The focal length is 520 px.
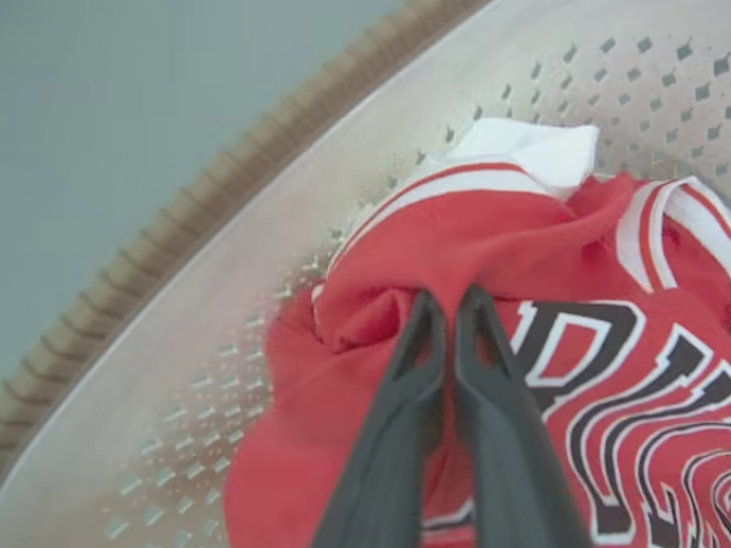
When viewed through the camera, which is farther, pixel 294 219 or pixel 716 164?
pixel 716 164

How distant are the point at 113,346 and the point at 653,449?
136 mm

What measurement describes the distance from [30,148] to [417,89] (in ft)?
0.847

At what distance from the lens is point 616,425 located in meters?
0.110

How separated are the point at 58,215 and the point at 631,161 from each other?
0.945 ft

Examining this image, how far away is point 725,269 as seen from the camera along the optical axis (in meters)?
0.160

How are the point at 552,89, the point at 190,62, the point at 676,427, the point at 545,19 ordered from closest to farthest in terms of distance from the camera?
the point at 676,427, the point at 545,19, the point at 552,89, the point at 190,62

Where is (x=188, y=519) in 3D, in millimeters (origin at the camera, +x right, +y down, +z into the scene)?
(-61, 85, 182)

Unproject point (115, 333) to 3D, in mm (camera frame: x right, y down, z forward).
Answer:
(-59, 14, 129)

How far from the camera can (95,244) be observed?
28.5 centimetres

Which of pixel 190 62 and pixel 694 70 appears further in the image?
pixel 190 62

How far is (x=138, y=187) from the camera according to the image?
286mm

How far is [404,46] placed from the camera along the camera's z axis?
122 millimetres

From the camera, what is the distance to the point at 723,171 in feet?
0.587

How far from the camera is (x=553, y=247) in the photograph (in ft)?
0.376

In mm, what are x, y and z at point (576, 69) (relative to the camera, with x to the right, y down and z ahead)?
(69, -68, 160)

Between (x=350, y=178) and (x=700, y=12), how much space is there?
0.381 ft

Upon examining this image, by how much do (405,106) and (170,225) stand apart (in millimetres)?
66

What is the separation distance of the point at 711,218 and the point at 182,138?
257mm

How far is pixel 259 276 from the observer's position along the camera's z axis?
0.155 metres

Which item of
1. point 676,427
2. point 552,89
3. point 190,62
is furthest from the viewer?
point 190,62

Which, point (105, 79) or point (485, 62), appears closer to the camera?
point (485, 62)

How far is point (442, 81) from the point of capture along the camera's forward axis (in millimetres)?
139
